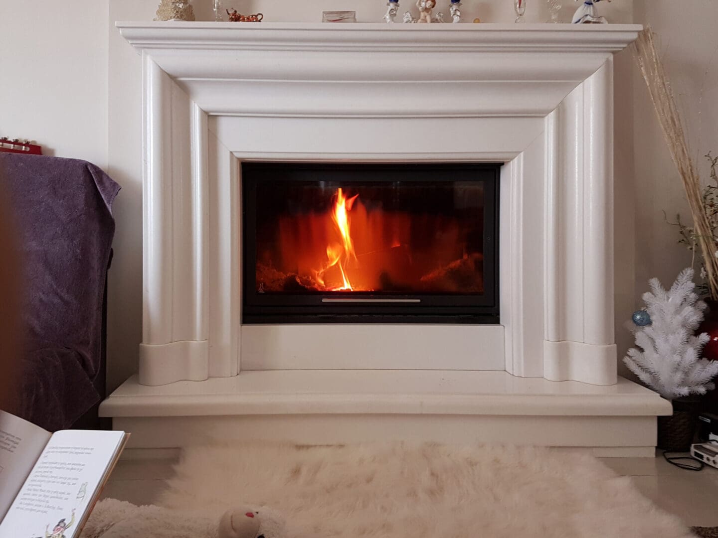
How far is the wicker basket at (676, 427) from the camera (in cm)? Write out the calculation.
Opposite edges: (680, 398), (680, 452)
Actual span ≈ 17.7 cm
Span in pixels = 452 − 398 = 54 px
Focal length ≈ 520 px
Depth = focal length × actual span ÷ span in pixels = 520 × 17.7 ÷ 54 = 170.4 cm
